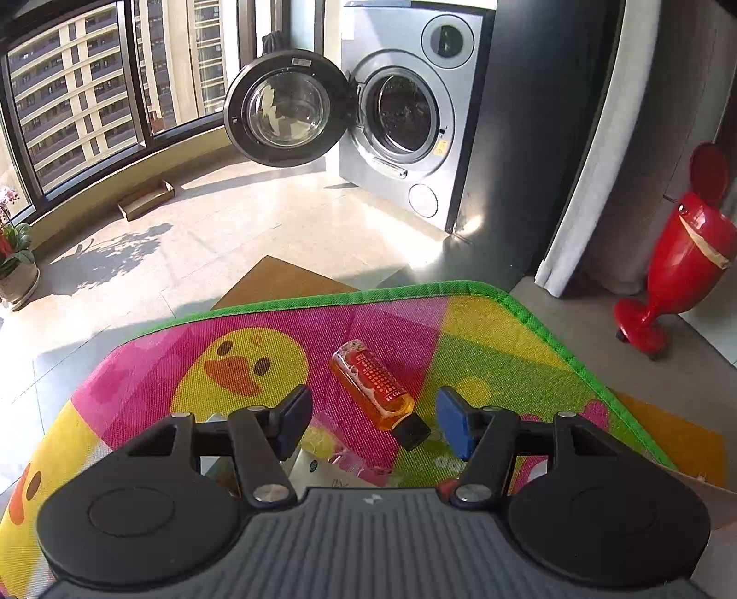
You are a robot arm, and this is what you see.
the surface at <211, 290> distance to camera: 106 centimeters
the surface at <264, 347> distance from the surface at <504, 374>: 18 centimeters
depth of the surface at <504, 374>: 24 centimeters
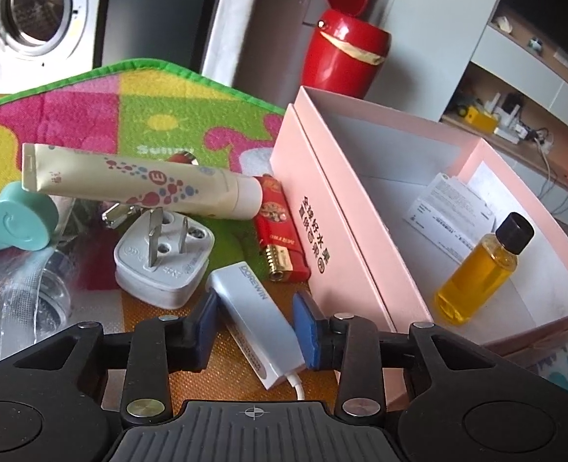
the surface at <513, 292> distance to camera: 26 centimeters
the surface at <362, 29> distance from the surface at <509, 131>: 139 centimeters
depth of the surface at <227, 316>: 15 centimeters
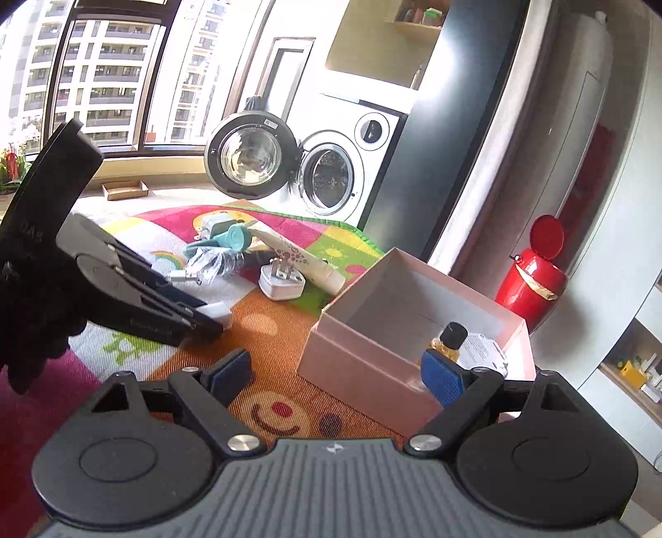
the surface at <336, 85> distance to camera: 141 centimeters
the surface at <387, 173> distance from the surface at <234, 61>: 163 centimeters
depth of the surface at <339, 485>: 5 centimeters
